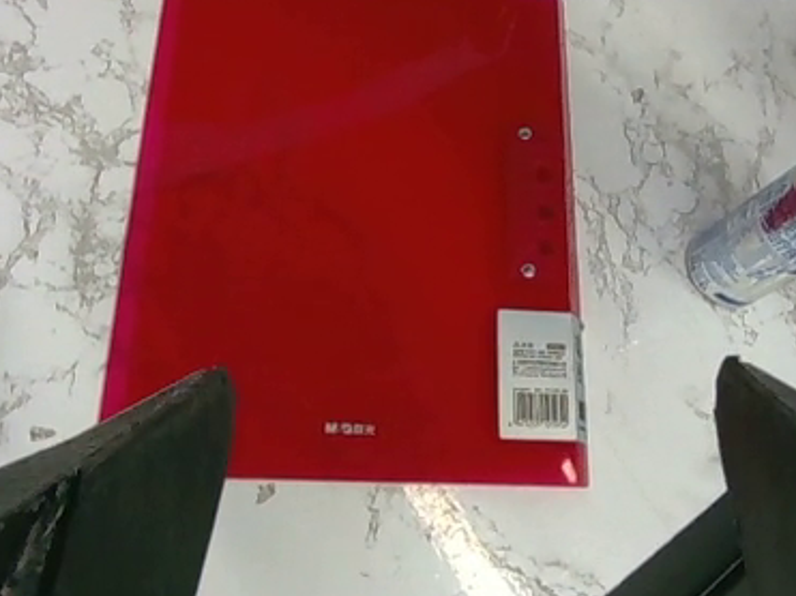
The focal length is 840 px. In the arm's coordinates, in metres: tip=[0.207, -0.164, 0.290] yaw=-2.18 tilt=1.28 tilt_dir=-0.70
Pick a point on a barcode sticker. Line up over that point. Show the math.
Barcode sticker: at (537, 341)
Where the gripper would land: (308, 535)
Error right in the picture ≈ 0.114 m
Error up in the picture ≈ 0.103 m
Picture right, in the arm's axes = (cos(yaw), sin(yaw)) = (cos(-2.18), sin(-2.18)) = (-0.572, -0.820)
Picture up, in the arm's axes = (-sin(yaw), cos(yaw)) = (0.820, -0.572)
Move = error right * picture right + error up * picture up = 0.114 * (-0.572, -0.820) + 0.103 * (0.820, -0.572) = (0.019, -0.152) m
Goal = tip + move = (0.207, -0.164) + (0.019, -0.152) = (0.226, -0.316) m
Distance to move = sqrt(0.019^2 + (-0.152)^2) = 0.153 m
Lined up before the move (within 0.02 m)? 0.153 >= 0.02, so no
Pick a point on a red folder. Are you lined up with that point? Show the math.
Red folder: at (350, 239)
Where the gripper would land: (308, 535)
Error right in the picture ≈ 0.011 m
Error up in the picture ≈ 0.154 m
Picture right, in the arm's axes = (cos(yaw), sin(yaw)) = (cos(-2.18), sin(-2.18)) = (-0.572, -0.820)
Picture up, in the arm's axes = (-sin(yaw), cos(yaw)) = (0.820, -0.572)
Move = error right * picture right + error up * picture up = 0.011 * (-0.572, -0.820) + 0.154 * (0.820, -0.572) = (0.120, -0.097) m
Goal = tip + move = (0.207, -0.164) + (0.120, -0.097) = (0.327, -0.261) m
Distance to move = sqrt(0.120^2 + (-0.097)^2) = 0.154 m
Lined up (within 0.02 m)? 0.154 >= 0.02, so no
